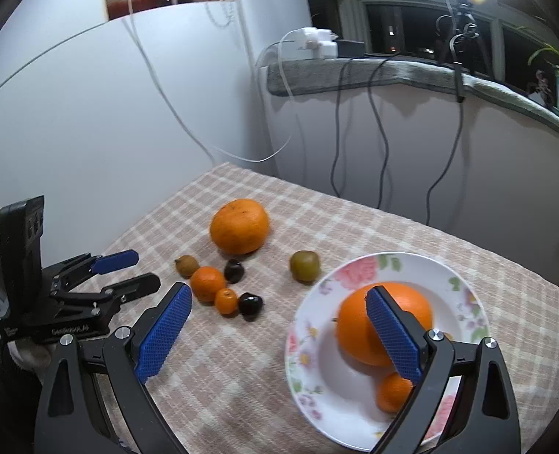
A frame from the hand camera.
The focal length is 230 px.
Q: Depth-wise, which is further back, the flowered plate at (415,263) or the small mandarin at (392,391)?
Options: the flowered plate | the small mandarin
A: the flowered plate
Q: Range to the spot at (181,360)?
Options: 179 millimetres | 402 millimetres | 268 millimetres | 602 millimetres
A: 179 millimetres
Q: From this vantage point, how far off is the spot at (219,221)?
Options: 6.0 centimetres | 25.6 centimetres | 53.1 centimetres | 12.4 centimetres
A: 25.6 centimetres
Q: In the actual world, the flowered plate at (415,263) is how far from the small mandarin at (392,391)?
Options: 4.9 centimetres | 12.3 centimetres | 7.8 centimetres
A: 12.3 centimetres
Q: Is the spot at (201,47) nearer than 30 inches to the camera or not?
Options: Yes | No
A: Yes
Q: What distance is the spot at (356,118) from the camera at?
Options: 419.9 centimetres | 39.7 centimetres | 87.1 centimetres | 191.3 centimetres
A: 39.7 centimetres
